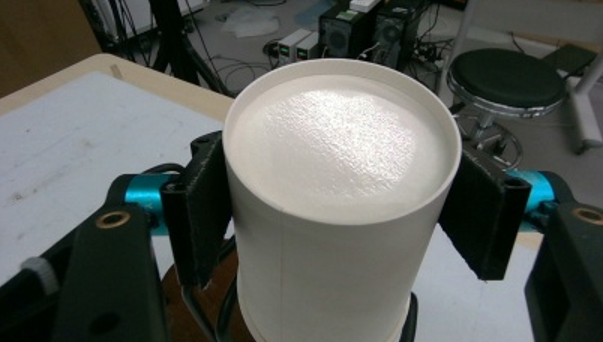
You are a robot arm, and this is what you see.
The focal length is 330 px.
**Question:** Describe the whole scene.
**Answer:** Two black gripper jaws with blue-teal parts hold a white, cup-like container above a light-coloured table. Behind the table are a round stool with a dark seat, some dark electronic equipment and a tangle of cables on a grey floor. It looks like a lab or workshop.

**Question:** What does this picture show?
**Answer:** A black gripper holding a white, cup-shaped container over a table in a cluttered room.

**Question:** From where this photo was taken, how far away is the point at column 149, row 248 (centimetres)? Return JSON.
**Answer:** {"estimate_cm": 6.1}

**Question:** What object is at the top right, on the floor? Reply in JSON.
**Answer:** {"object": "round stool"}

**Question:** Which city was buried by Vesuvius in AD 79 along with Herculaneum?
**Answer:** Pompeii

